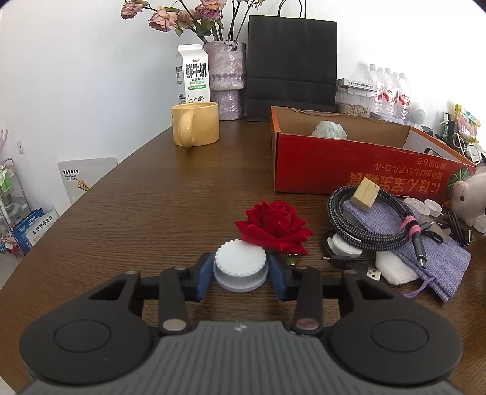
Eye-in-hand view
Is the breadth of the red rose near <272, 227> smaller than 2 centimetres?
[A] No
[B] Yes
[A] No

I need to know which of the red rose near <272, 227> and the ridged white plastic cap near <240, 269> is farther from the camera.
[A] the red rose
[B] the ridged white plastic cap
[A] the red rose

